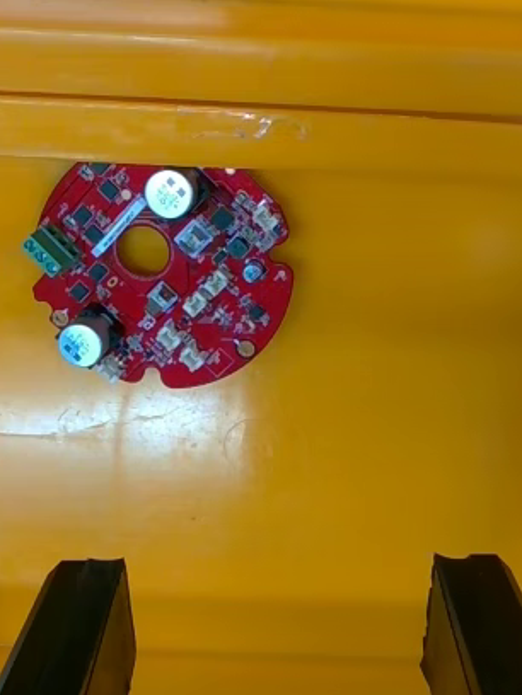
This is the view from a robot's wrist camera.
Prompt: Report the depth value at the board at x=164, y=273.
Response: 23.1 cm

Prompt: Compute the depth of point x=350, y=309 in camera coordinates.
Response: 25.1 cm

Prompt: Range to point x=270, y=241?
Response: 22.0 cm

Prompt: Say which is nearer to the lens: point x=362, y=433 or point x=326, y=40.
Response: point x=326, y=40

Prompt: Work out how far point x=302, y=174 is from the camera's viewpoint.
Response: 22.4 cm

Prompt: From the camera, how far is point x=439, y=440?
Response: 28.1 cm

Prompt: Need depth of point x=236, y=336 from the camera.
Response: 24.0 cm

